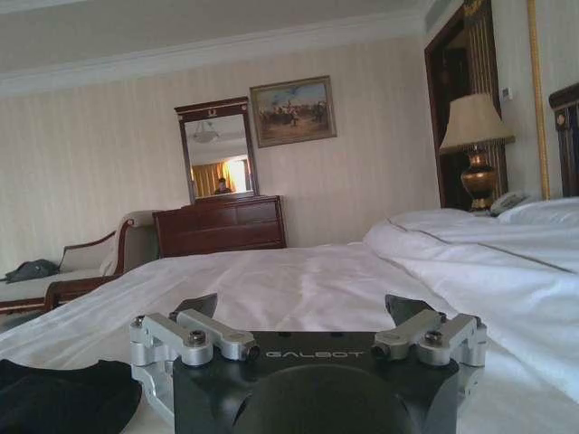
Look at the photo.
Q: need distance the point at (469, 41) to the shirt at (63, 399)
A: 3.03 meters.
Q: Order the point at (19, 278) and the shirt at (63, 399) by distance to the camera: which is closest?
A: The shirt at (63, 399).
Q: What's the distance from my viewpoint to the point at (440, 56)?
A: 3.24 meters.
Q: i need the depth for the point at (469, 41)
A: 2.52 meters.
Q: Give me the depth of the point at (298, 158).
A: 3.56 meters.
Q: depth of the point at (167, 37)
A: 3.30 meters.
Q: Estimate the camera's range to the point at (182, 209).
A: 3.19 meters.
